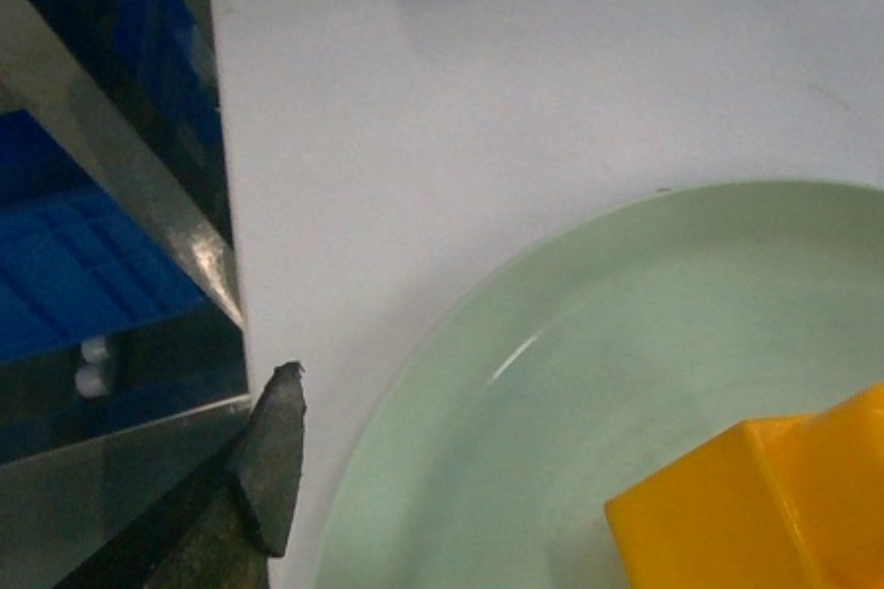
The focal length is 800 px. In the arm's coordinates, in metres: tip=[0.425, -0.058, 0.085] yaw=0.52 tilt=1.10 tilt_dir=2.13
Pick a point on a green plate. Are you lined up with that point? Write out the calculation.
Green plate: at (491, 568)
Going straight down, the gripper lands at: (622, 540)
Error right in the picture ≈ -0.026 m
Error up in the picture ≈ 0.000 m
Picture right, in the arm's axes = (cos(yaw), sin(yaw)) = (cos(0.52), sin(0.52)) = (0.868, 0.497)
Picture up, in the arm's axes = (-sin(yaw), cos(yaw)) = (-0.497, 0.868)
Move = error right × picture right + error up × picture up = -0.026 × (0.868, 0.497) + 0.000 × (-0.497, 0.868) = (-0.023, -0.013) m
New position = tip + move = (0.425, -0.058) + (-0.023, -0.013) = (0.402, -0.071) m
Distance to move = √((-0.023)² + (-0.013)²) = 0.026 m
Lined up (within 0.02 m)? 0.026 ≥ 0.02, so no
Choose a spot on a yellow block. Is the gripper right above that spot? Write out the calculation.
Yellow block: at (810, 582)
Going straight down, the gripper lands at: (622, 540)
Error right in the picture ≈ 0.026 m
Error up in the picture ≈ -0.013 m
Picture right, in the arm's axes = (cos(yaw), sin(yaw)) = (cos(0.52), sin(0.52)) = (0.868, 0.497)
Picture up, in the arm's axes = (-sin(yaw), cos(yaw)) = (-0.497, 0.868)
Move = error right × picture right + error up × picture up = 0.026 × (0.868, 0.497) + (-0.013) × (-0.497, 0.868) = (0.029, 0.002) m
New position = tip + move = (0.425, -0.058) + (0.029, 0.002) = (0.454, -0.056) m
Distance to move = √(0.029² + 0.002²) = 0.029 m
Lined up (within 0.02 m)? 0.029 ≥ 0.02, so no
